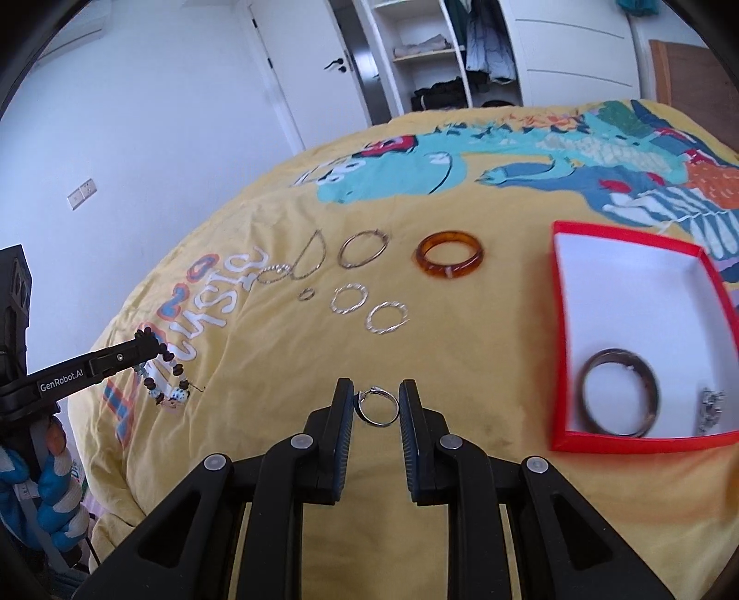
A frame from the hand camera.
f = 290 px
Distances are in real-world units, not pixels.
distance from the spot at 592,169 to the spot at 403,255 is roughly 41 cm
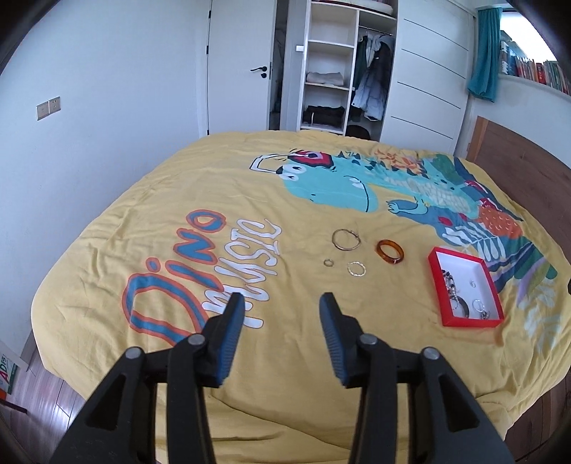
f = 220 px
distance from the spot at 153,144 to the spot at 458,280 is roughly 211 cm
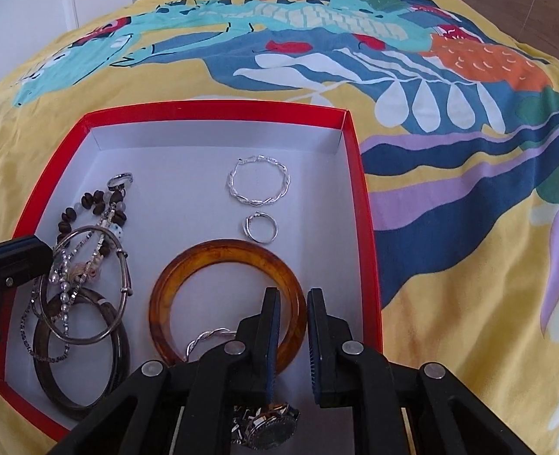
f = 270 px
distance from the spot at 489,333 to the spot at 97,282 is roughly 22 cm
